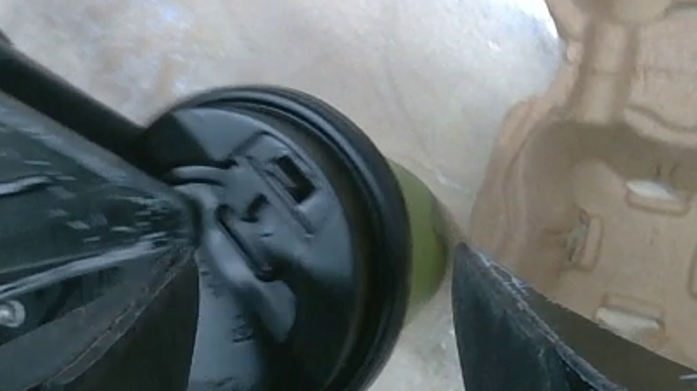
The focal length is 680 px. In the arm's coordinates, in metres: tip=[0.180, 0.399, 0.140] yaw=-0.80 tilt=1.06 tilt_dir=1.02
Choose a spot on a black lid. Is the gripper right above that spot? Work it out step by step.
Black lid: at (305, 234)
Spot straight below the gripper: (322, 262)
Error right in the image ~ -0.003 m
Error up in the image ~ 0.007 m
Image right, in the arm's axes = (cos(yaw), sin(yaw)) = (cos(-0.80), sin(-0.80)) = (0.697, -0.717)
Image up, in the arm's axes = (-sin(yaw), cos(yaw)) = (0.717, 0.697)
Move = error right * image right + error up * image up = -0.003 * (0.697, -0.717) + 0.007 * (0.717, 0.697) = (0.003, 0.007) m
New position = tip + move = (0.180, 0.399) + (0.003, 0.007) = (0.183, 0.406) m
Distance to move = sqrt(0.003**2 + 0.007**2) = 0.008 m
Lined up (within 0.02 m)? 0.008 < 0.02, so yes
